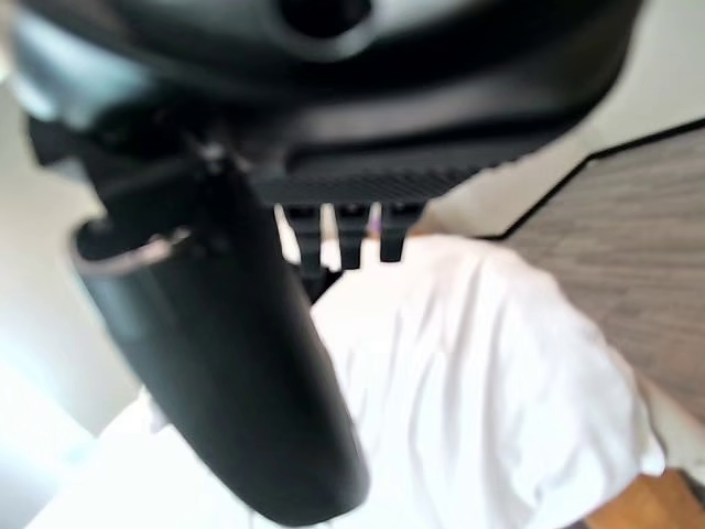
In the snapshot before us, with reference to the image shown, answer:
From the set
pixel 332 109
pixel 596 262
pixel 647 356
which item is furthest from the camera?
pixel 596 262

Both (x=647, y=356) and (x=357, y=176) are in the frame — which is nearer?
(x=357, y=176)

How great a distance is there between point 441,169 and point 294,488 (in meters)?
0.08

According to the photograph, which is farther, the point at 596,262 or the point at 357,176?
the point at 596,262

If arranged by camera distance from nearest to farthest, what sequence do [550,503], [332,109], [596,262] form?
1. [332,109]
2. [550,503]
3. [596,262]

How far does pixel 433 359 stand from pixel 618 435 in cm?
19.7

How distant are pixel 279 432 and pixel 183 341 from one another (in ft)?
0.10

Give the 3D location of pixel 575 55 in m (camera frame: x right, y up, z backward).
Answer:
(0.033, 0.032, -0.049)

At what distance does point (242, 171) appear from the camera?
0.206 ft

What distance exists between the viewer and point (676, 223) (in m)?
1.03

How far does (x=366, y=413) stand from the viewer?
0.37 metres

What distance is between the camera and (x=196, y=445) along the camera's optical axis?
0.07 metres

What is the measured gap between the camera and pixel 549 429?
1.106 feet

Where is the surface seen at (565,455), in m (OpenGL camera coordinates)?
(0.217, -0.183, -0.335)

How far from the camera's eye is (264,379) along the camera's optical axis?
0.07 meters

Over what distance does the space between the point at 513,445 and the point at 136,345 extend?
0.38m

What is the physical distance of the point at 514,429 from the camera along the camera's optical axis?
1.116 ft

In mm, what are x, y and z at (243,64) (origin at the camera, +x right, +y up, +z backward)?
(-16, 30, -48)

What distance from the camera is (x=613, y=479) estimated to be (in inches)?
13.16

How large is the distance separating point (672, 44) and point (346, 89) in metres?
1.90

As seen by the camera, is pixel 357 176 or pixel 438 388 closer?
pixel 357 176

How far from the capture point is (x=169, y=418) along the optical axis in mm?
68
